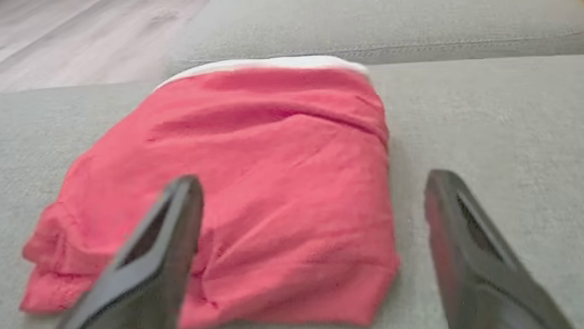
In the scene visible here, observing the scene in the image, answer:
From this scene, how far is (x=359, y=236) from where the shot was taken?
0.225 meters

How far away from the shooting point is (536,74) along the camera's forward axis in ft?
1.323

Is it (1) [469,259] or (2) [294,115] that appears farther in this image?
(2) [294,115]

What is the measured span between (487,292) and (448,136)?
25.9 centimetres

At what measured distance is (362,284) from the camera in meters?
0.221

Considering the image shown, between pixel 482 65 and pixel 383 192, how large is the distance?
0.737 feet

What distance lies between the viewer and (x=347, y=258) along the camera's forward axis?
221 mm

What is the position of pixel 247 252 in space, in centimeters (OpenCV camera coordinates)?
(-1.8, 3.5, 22.3)

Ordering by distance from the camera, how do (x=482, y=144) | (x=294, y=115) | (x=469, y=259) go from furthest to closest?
(x=482, y=144) → (x=294, y=115) → (x=469, y=259)

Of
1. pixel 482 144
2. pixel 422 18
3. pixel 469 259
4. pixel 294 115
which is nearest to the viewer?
pixel 469 259

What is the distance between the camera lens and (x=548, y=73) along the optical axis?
40.2 cm

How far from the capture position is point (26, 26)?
2341mm

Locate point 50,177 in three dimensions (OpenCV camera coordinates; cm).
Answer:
(-15.0, 0.8, 34.7)

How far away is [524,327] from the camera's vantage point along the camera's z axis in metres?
0.075

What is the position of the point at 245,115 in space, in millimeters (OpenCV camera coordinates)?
(-24, -25, 283)

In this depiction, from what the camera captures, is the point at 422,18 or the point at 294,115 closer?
the point at 294,115

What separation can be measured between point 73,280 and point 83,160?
0.281 feet

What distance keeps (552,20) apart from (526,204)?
455 millimetres

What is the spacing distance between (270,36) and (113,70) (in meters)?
1.177

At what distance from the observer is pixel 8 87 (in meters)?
1.707

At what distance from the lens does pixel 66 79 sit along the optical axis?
170.3 cm

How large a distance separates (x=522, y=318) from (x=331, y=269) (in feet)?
0.478
